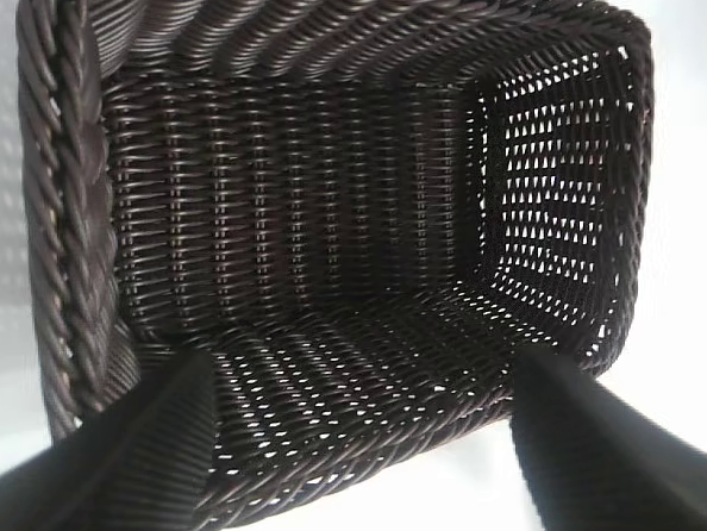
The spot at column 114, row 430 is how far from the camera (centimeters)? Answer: It's roughly 8.2 centimetres from the lens.
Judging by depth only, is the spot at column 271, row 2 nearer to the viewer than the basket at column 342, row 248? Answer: yes
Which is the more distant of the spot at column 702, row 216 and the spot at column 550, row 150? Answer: The farther one is the spot at column 702, row 216.
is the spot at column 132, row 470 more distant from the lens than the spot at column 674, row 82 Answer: no
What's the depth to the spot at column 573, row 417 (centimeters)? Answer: It's roughly 10.2 centimetres from the lens.
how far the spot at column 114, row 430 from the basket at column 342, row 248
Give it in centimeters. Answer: My estimate is 24.4 centimetres.
